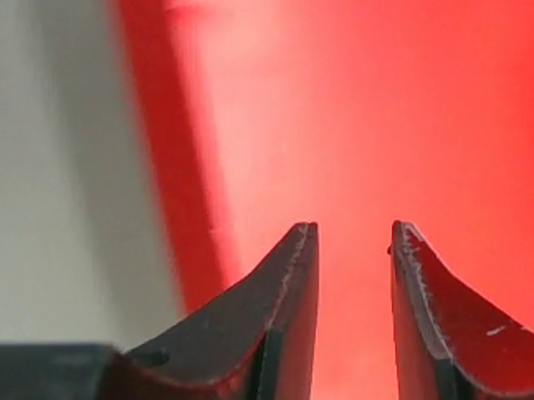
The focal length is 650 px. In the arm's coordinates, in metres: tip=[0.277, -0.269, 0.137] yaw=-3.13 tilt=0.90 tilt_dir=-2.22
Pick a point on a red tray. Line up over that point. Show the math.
Red tray: at (452, 71)
Spot straight below the gripper: (240, 190)
Error right in the image ≈ 0.084 m
Error up in the image ≈ 0.031 m
Image right, in the arm's axes = (cos(yaw), sin(yaw)) = (cos(-3.13), sin(-3.13)) = (-1.000, -0.012)
Image up, in the arm's axes = (-sin(yaw), cos(yaw)) = (0.012, -1.000)
Move = error right × image right + error up × image up = 0.084 × (-1.000, -0.012) + 0.031 × (0.012, -1.000) = (-0.084, -0.032) m
Target = tip + move = (0.277, -0.269) + (-0.084, -0.032) = (0.193, -0.301) m
Length of the move = √((-0.084)² + (-0.032)²) = 0.090 m
Lined up already (within 0.02 m)? 0.090 ≥ 0.02, so no
